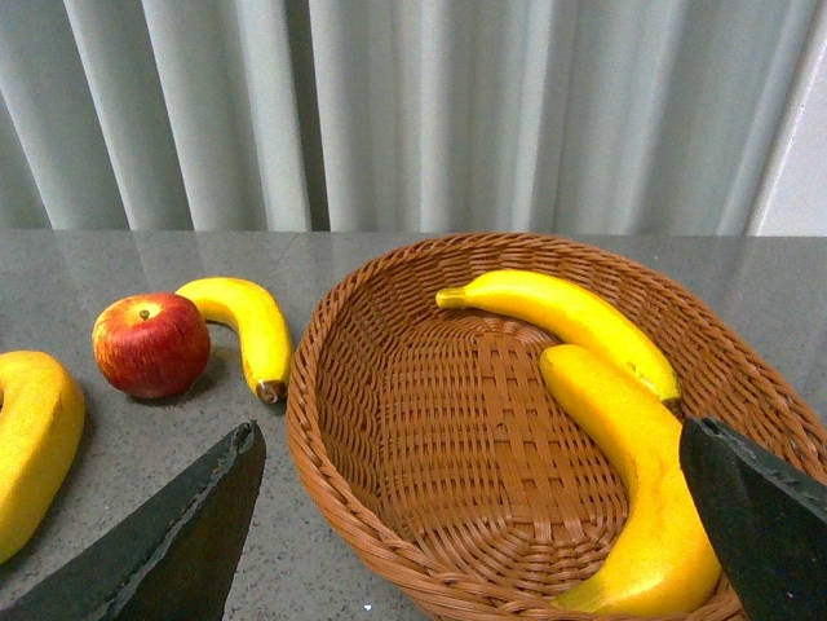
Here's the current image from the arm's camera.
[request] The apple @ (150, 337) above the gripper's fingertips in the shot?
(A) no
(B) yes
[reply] (B)
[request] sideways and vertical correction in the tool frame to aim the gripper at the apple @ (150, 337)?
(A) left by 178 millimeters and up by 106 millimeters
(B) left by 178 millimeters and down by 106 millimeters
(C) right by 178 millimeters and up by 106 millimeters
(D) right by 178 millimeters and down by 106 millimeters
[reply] (B)
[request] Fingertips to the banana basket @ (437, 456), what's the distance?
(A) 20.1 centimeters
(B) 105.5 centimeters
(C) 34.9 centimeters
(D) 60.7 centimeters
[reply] (A)
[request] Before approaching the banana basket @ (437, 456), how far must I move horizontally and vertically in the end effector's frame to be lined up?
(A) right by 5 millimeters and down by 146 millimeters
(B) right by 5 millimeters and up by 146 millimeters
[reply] (A)
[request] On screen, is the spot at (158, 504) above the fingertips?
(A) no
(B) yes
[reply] (A)
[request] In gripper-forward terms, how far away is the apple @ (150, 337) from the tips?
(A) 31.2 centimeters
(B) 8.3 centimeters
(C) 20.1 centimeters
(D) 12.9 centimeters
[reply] (C)
